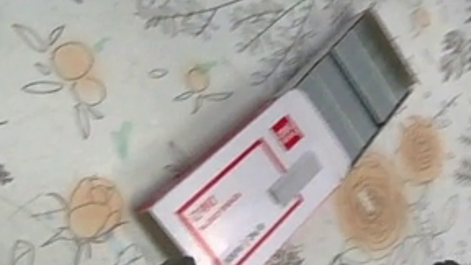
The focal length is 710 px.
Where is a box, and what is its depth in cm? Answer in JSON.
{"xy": [231, 208], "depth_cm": 22.1}
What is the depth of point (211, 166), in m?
0.220
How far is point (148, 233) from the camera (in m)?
0.214
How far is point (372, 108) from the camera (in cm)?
27.9
